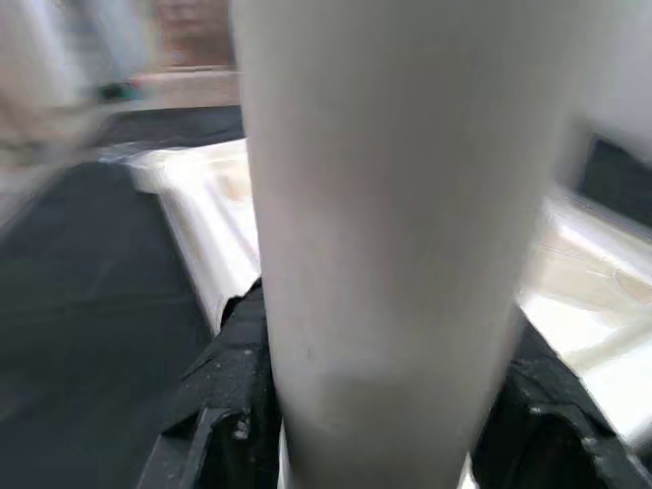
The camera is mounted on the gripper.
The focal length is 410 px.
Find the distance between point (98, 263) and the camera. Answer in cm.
That's 40.4 cm.
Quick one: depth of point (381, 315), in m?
About 0.052 m from the camera.
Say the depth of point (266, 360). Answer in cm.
About 6.4 cm.
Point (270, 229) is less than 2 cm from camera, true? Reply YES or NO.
NO.
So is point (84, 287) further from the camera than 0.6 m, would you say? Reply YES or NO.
NO.
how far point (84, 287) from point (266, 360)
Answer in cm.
Somewhere around 37.8 cm.
